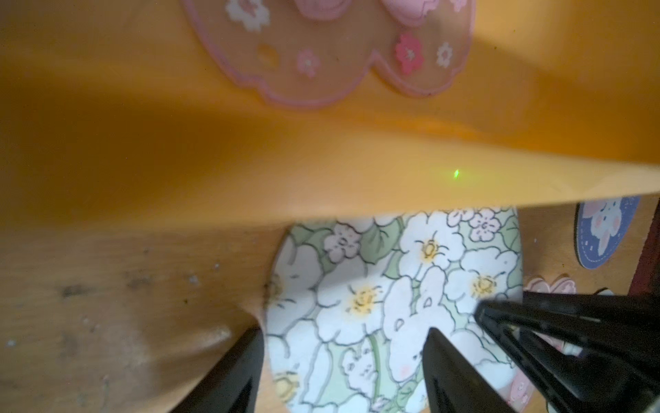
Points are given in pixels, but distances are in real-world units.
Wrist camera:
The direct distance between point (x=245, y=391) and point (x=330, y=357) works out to 42 mm.
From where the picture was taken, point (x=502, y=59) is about 127 mm away.
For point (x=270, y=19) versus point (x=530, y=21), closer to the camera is point (x=270, y=19).
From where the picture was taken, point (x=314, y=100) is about 85 mm away.
